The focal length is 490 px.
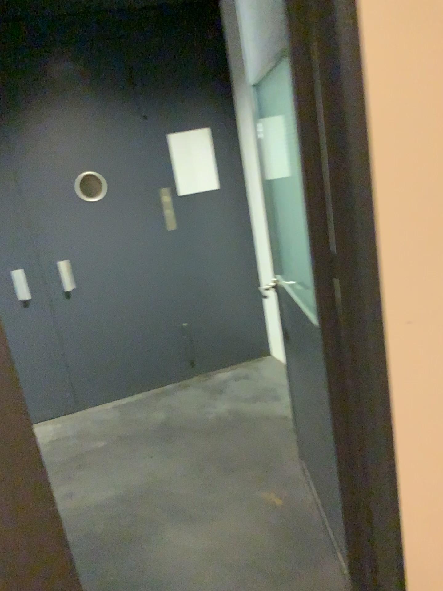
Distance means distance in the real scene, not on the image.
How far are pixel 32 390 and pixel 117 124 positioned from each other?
76.5 inches

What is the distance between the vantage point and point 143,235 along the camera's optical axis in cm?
352

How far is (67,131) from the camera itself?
10.5ft

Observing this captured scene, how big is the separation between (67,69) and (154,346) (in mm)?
1977

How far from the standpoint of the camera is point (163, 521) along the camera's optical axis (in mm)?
2303

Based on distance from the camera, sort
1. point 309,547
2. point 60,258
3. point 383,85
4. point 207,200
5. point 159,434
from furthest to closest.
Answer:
1. point 207,200
2. point 60,258
3. point 159,434
4. point 309,547
5. point 383,85

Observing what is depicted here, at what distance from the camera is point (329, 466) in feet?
6.22

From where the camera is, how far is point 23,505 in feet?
3.89

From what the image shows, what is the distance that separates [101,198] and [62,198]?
0.84ft

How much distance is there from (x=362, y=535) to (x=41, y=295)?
101 inches

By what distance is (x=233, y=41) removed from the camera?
204cm

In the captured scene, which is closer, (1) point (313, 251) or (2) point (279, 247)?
(1) point (313, 251)

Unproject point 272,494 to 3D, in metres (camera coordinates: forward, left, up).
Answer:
(2.36, -0.25, -0.98)

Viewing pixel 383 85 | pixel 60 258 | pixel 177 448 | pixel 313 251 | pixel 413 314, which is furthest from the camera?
pixel 60 258

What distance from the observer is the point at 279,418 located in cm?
305

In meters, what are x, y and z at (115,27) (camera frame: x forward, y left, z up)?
(3.17, 0.67, 1.68)

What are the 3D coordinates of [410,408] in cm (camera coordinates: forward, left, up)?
(138, -53, -33)

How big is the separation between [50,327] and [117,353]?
510 mm

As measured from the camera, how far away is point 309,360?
171 cm

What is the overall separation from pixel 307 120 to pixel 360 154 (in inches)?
8.4

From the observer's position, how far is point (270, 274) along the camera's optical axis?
377cm

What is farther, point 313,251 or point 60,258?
point 60,258

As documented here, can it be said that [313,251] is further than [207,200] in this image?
No
